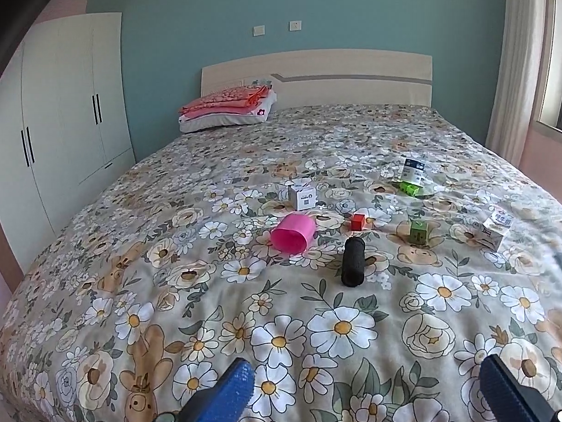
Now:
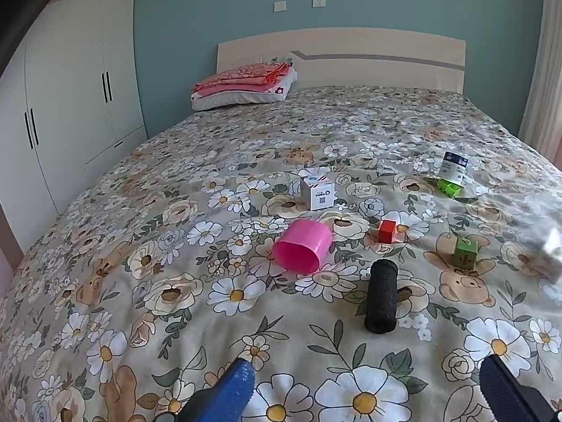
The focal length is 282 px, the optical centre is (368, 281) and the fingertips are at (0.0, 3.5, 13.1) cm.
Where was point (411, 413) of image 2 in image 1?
[378, 334]
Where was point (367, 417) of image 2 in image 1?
[345, 336]
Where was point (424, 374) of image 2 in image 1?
[386, 309]
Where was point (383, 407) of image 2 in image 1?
[356, 329]
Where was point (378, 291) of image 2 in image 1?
[350, 258]
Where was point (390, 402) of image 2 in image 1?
[361, 327]
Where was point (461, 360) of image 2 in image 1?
[413, 299]
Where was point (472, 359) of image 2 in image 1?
[422, 298]
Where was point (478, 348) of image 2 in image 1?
[427, 292]
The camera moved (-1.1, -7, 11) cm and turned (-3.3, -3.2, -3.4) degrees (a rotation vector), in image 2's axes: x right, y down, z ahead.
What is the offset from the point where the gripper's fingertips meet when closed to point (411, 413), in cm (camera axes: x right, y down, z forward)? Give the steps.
Match in image 1: (378, 334)
Lens distortion: too large to triangulate
Estimated depth ≈ 22.4 cm
Right of the camera ≈ 3.7 cm
Down from the camera ≈ 11.4 cm
Offset = (right, down, depth) − fingertips = (3.7, 11.4, 22.4) − (0.0, 3.5, 13.1) = (3.7, 7.9, 9.3) cm
Between the fingers? no
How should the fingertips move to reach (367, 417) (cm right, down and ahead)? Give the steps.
Match in image 1: (345, 336)
Lens distortion: too large to triangulate
Estimated depth ≈ 21.8 cm
Right of the camera ≈ -0.1 cm
Down from the camera ≈ 11.4 cm
Offset = (right, down, depth) − fingertips = (-0.1, 11.4, 21.8) − (0.0, 3.5, 13.1) = (-0.1, 7.9, 8.7) cm
Between the fingers? no
